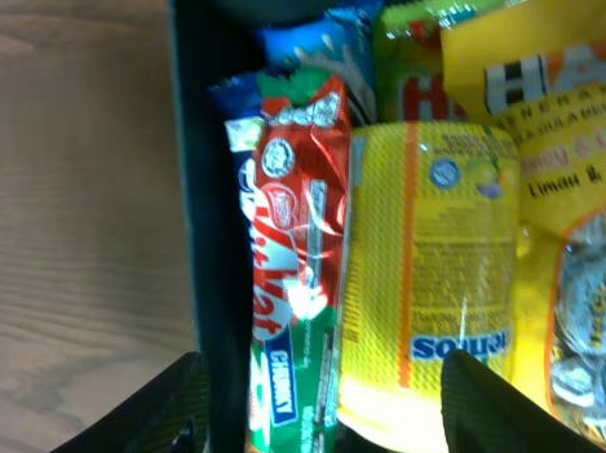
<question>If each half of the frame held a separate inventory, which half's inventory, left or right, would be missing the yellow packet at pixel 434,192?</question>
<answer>left</answer>
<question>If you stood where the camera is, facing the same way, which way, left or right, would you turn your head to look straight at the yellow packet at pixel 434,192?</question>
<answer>right</answer>
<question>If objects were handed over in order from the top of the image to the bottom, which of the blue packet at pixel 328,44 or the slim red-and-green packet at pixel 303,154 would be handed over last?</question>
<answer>the slim red-and-green packet</answer>
